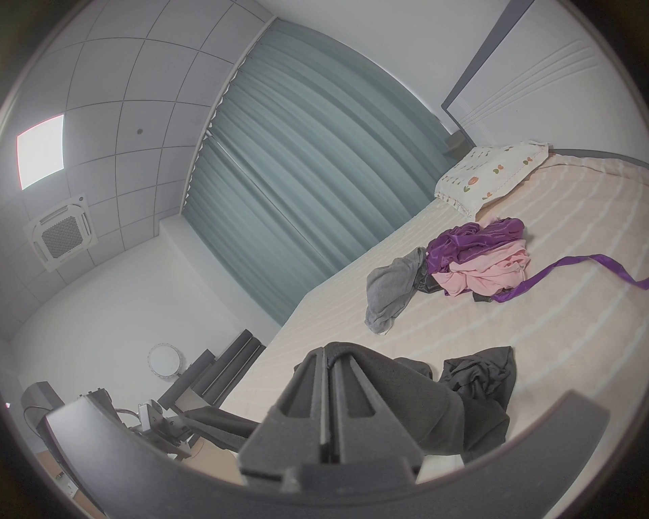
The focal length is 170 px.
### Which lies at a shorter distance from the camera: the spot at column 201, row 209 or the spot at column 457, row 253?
The spot at column 457, row 253.

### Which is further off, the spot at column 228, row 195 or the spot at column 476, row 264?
The spot at column 228, row 195.

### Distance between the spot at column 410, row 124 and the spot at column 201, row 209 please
296 cm.

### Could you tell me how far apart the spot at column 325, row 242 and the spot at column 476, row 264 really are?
162 cm.

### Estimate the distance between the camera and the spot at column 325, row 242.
188 cm.

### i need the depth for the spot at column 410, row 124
112 cm.

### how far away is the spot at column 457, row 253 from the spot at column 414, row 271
18 cm.

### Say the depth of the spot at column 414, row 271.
51 cm.

